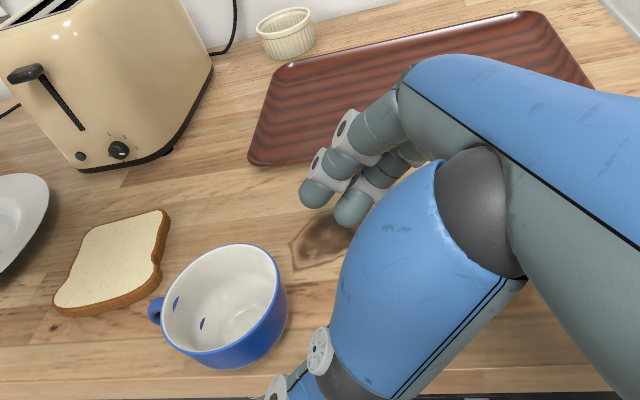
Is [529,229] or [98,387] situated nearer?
[529,229]

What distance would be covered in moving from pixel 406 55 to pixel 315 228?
0.996 feet

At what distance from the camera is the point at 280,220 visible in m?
0.420

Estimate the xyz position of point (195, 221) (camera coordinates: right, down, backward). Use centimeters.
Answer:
(-13.3, 2.3, -45.5)

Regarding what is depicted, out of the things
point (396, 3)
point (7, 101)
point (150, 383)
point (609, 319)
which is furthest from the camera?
point (7, 101)

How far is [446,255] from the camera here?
11.2cm

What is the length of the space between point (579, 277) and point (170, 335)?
263mm

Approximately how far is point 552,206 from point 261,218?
1.173ft

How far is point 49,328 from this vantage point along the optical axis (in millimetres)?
403

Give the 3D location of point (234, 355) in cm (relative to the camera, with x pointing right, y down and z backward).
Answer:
(-5.5, 9.9, -27.2)

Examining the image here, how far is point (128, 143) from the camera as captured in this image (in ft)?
1.743

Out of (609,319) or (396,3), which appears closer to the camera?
(609,319)

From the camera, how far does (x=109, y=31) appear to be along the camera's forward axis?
474 mm

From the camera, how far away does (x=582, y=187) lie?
84mm

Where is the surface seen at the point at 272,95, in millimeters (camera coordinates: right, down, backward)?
(-65, -142, -581)

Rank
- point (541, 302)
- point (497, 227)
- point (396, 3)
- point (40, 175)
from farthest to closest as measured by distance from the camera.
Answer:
1. point (396, 3)
2. point (40, 175)
3. point (541, 302)
4. point (497, 227)

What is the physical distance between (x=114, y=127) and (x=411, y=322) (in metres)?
0.495

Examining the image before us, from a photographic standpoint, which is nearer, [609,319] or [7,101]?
[609,319]

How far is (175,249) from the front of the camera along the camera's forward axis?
1.418ft

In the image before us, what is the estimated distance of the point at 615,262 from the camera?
0.244 feet

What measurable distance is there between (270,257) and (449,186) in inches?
8.15

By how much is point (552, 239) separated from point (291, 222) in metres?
0.335

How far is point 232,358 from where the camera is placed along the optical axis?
0.274 metres
